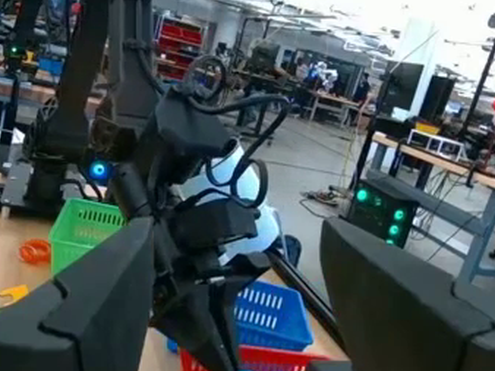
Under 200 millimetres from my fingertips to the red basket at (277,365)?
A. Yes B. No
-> B
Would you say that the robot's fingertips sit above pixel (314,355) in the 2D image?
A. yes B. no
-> A
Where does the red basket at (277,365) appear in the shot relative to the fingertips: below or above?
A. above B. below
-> B
